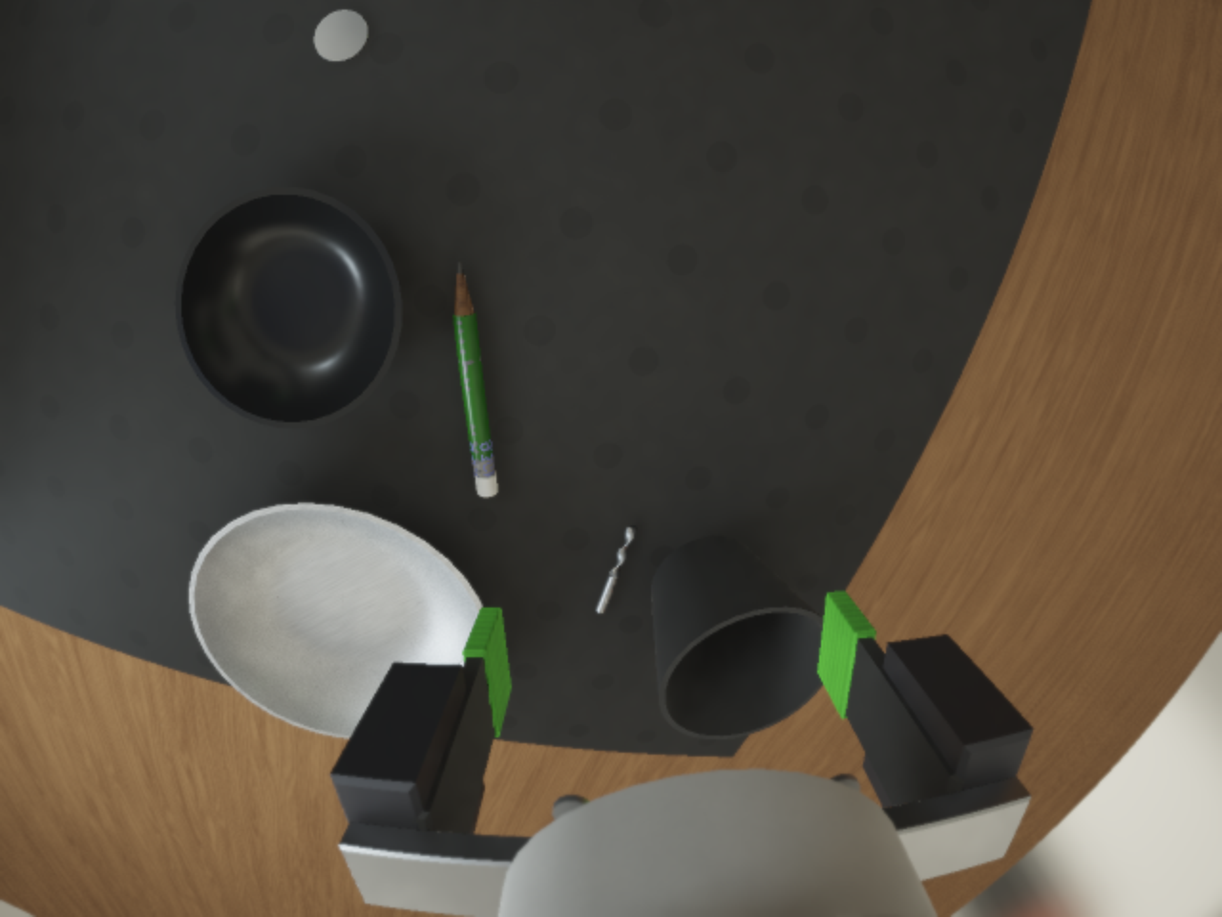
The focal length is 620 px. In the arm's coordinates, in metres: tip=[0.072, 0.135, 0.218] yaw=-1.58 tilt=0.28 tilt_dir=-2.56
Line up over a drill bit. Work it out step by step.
Drill bit: at (615, 570)
Going straight down, the gripper lands at: (579, 394)
Gap right in the picture ≈ 0.013 m
Gap up in the picture ≈ -0.100 m
Picture right, in the arm's axes = (cos(yaw), sin(yaw)) = (cos(-1.58), sin(-1.58)) = (-0.009, -1.000)
Picture up, in the arm's axes = (-sin(yaw), cos(yaw)) = (1.000, -0.009)
Move = gap right × picture right + gap up × picture up = 0.013 × (-0.009, -1.000) + (-0.100) × (1.000, -0.009) = (-0.100, -0.012) m
New position = tip + move = (0.072, 0.135) + (-0.100, -0.012) = (-0.028, 0.123) m
Length of the move = √((-0.100)² + (-0.012)²) = 0.101 m
Lined up before the move (within 0.02 m)? 0.101 ≥ 0.02, so no
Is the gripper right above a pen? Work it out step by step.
Pen: at (474, 388)
Going straight down, the gripper lands at: (579, 394)
Gap right in the picture ≈ -0.047 m
Gap up in the picture ≈ 0.012 m
Picture right, in the arm's axes = (cos(yaw), sin(yaw)) = (cos(-1.58), sin(-1.58)) = (-0.009, -1.000)
Picture up, in the arm's axes = (-sin(yaw), cos(yaw)) = (1.000, -0.009)
Move = gap right × picture right + gap up × picture up = -0.047 × (-0.009, -1.000) + 0.012 × (1.000, -0.009) = (0.012, 0.047) m
New position = tip + move = (0.072, 0.135) + (0.012, 0.047) = (0.084, 0.182) m
Length of the move = √(0.012² + 0.047²) = 0.049 m
Lined up (within 0.02 m)? 0.049 ≥ 0.02, so no
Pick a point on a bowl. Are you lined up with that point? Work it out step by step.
Bowl: at (323, 610)
Going straight down, the gripper lands at: (579, 394)
Gap right in the picture ≈ -0.151 m
Gap up in the picture ≈ -0.106 m
Picture right, in the arm's axes = (cos(yaw), sin(yaw)) = (cos(-1.58), sin(-1.58)) = (-0.009, -1.000)
Picture up, in the arm's axes = (-sin(yaw), cos(yaw)) = (1.000, -0.009)
Move = gap right × picture right + gap up × picture up = -0.151 × (-0.009, -1.000) + (-0.106) × (1.000, -0.009) = (-0.105, 0.152) m
New position = tip + move = (0.072, 0.135) + (-0.105, 0.152) = (-0.033, 0.287) m
Length of the move = √((-0.105)² + 0.152²) = 0.185 m
Lined up (within 0.02 m)? 0.185 ≥ 0.02, so no
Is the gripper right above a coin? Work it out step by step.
Coin: at (340, 35)
Going straight down, the gripper lands at: (579, 394)
Gap right in the picture ≈ -0.090 m
Gap up in the picture ≈ 0.171 m
Picture right, in the arm's axes = (cos(yaw), sin(yaw)) = (cos(-1.58), sin(-1.58)) = (-0.009, -1.000)
Picture up, in the arm's axes = (-sin(yaw), cos(yaw)) = (1.000, -0.009)
Move = gap right × picture right + gap up × picture up = -0.090 × (-0.009, -1.000) + 0.171 × (1.000, -0.009) = (0.172, 0.088) m
New position = tip + move = (0.072, 0.135) + (0.172, 0.088) = (0.244, 0.223) m
Length of the move = √(0.172² + 0.088²) = 0.193 m
Lined up (within 0.02 m)? 0.193 ≥ 0.02, so no
